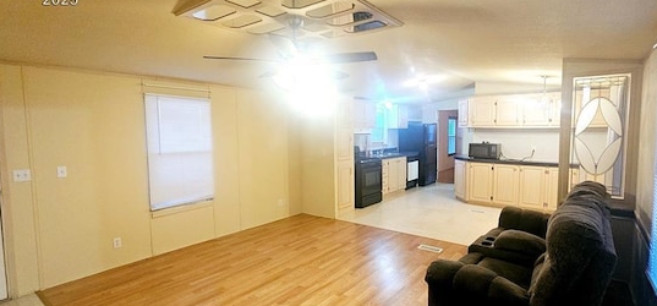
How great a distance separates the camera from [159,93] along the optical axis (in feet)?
13.4

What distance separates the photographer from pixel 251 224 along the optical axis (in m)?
5.21

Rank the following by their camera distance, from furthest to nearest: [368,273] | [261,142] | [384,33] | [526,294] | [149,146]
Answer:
[261,142]
[149,146]
[368,273]
[384,33]
[526,294]

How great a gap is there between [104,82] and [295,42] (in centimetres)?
257

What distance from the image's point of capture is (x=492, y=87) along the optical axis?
6.02 metres

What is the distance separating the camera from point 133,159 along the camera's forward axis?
395 centimetres

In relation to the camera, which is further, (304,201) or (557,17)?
(304,201)

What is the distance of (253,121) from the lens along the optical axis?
17.0 feet

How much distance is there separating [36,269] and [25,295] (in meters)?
0.23

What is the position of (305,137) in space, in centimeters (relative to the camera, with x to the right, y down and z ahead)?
(-40, -28, 588)

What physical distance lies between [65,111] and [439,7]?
367 cm

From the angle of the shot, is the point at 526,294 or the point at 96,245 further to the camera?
the point at 96,245

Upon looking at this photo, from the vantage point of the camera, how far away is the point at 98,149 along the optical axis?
12.1 ft

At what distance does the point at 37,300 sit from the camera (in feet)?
10.4

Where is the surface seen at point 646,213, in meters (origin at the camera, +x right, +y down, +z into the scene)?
(2.54, 0.48, 2.45)

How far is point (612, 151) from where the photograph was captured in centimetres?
304

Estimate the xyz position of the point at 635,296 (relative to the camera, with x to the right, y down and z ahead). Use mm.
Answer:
(2527, 1182, 2535)

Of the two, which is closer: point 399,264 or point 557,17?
point 557,17

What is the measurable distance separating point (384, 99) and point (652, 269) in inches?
238

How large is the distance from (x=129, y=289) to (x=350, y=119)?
3.96 metres

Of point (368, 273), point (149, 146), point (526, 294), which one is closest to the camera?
point (526, 294)

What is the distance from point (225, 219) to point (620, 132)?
15.9 ft

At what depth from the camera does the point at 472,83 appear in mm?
6185
